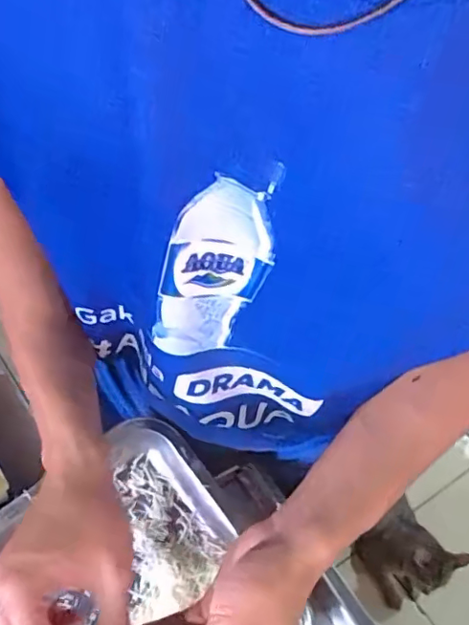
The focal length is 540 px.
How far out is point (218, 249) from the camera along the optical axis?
26.1 centimetres

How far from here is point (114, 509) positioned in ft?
0.986

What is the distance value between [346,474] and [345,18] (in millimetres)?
252

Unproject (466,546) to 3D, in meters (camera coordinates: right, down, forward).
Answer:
(0.594, 0.616, 1.379)

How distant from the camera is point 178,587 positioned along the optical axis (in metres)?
0.442

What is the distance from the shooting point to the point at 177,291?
0.902 ft

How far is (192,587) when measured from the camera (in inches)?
17.55

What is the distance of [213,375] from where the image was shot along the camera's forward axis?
34.3 cm

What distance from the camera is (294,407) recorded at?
1.187 ft

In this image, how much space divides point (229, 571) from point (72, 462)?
0.122m

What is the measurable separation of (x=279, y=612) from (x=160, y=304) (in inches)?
7.62

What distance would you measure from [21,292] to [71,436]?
0.111 metres

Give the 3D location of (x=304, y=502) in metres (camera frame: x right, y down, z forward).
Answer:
(0.045, 0.125, 0.340)

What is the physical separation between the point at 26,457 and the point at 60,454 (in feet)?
0.896

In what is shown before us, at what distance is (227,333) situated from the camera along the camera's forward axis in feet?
1.029

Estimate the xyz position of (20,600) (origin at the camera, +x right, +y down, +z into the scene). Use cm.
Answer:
(-12.2, 16.3, 26.8)

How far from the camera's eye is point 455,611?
1.287 metres
